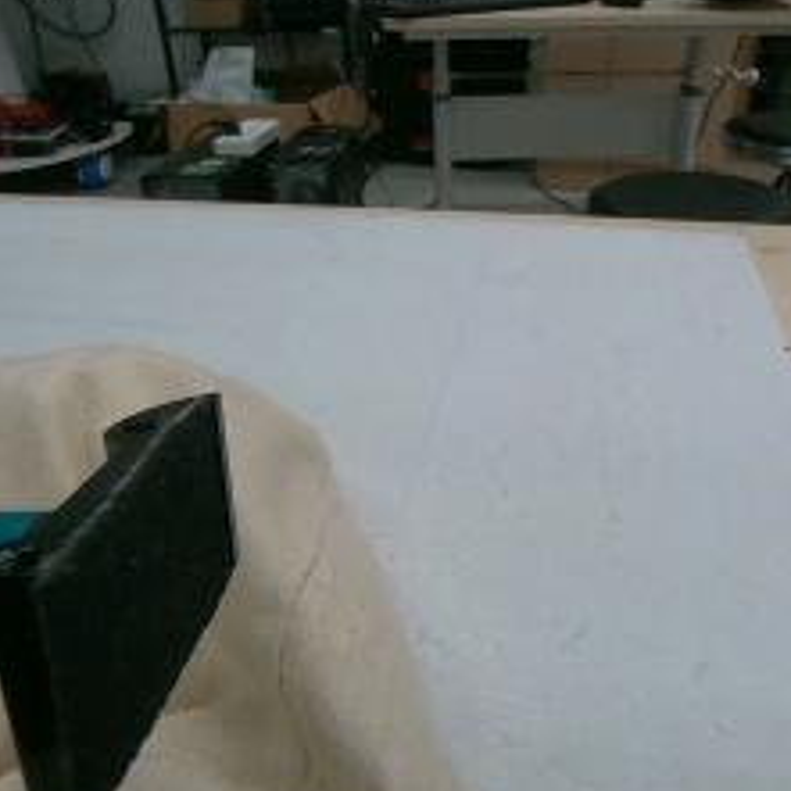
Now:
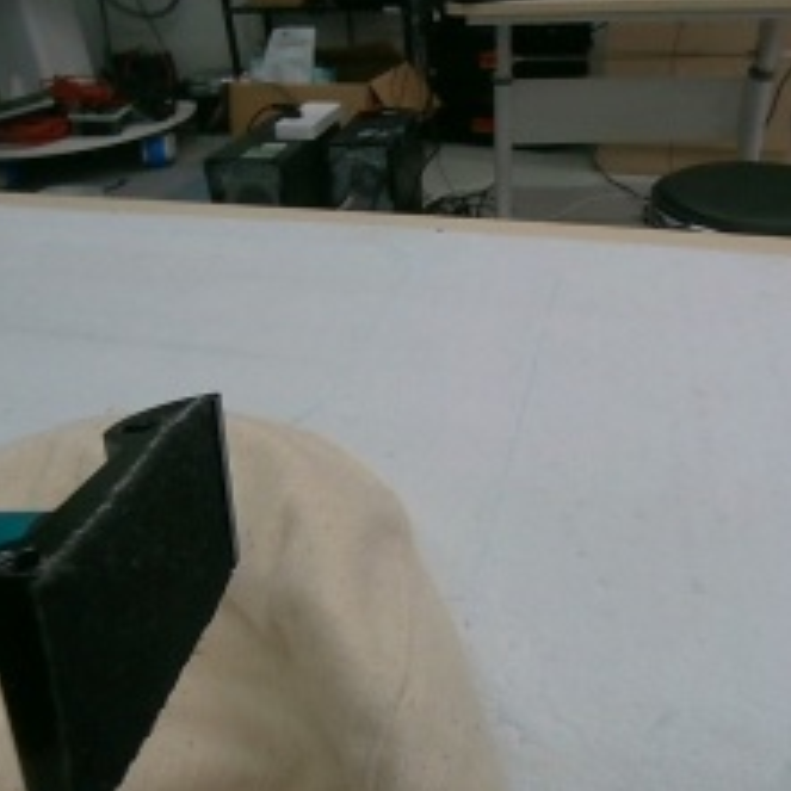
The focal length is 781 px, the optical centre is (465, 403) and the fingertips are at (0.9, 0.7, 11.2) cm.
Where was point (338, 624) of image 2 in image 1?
[255, 539]
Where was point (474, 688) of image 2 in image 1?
[395, 613]
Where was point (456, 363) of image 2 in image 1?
[384, 330]
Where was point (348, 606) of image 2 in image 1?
[260, 512]
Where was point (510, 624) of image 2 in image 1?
[432, 555]
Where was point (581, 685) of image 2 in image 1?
[501, 605]
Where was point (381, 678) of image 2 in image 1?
[293, 585]
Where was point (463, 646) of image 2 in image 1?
[386, 576]
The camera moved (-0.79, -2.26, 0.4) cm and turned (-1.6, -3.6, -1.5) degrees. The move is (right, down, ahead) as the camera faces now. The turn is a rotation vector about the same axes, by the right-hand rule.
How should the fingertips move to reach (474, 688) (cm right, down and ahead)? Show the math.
Match in image 1: (395, 613)
Lens distortion: small
With the camera's turn undone = (395, 613) rotated by (1.6, 3.6, 1.5) degrees = (439, 588)
Disparity in y = 588 - 688 = -100 px
Pixels from centre = 588 - 403 = 185 px
Depth = (focal length × move down - pixels from centre × move ahead) / disparity = (781 × (-2.26) - 185 × 0.4) / (-100) = (-1765.06 - 74) / (-100) = -1839.06 / (-100) = 18.4 cm
Right of the camera = (x - centre x) × depth / focal length = (474 - 465) × 18.4 / 781 = 0.2 cm
Down from the camera = (y - centre y) × depth / focal length = (688 - 403) × 18.4 / 781 = 6.7 cm
From the fingertips = (right, down, depth) - fingertips = (0.2, 6.7, 18.4) - (0.9, 0.7, 11.2) = (-0.7, 6.0, 7.2) cm
If I closed now, would that point be between the fingertips? no
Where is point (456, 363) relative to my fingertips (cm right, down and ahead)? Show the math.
Match in image 1: (384, 330)
Lens distortion: small
With the camera's turn undone = (384, 330) rotated by (1.6, 3.6, 1.5) degrees = (435, 307)
Disparity in y = 307 - 363 = -56 px
Pixels from centre = 307 - 403 = -96 px
Depth = (focal length × move down - pixels from centre × move ahead) / disparity = (781 × (-2.26) - (-96) × 0.4) / (-56) = (-1765.06 - (-38.4)) / (-56) = -1726.66 / (-56) = 30.8 cm
Right of the camera = (x - centre x) × depth / focal length = (456 - 465) × 30.8 / 781 = -0.4 cm
Down from the camera = (y - centre y) × depth / focal length = (363 - 403) × 30.8 / 781 = -1.6 cm
From the fingertips = (right, down, depth) - fingertips = (-0.4, -1.6, 30.8) - (0.9, 0.7, 11.2) = (-1.3, -2.3, 19.6) cm
If I closed now, would that point be between the fingertips? no
